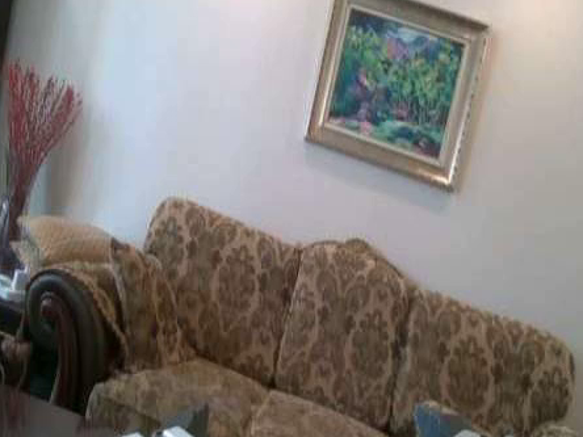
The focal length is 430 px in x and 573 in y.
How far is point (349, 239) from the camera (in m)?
2.247
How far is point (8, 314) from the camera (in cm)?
158.8
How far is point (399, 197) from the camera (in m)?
2.276
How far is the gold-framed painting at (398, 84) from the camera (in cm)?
220.2
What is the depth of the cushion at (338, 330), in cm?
198.3
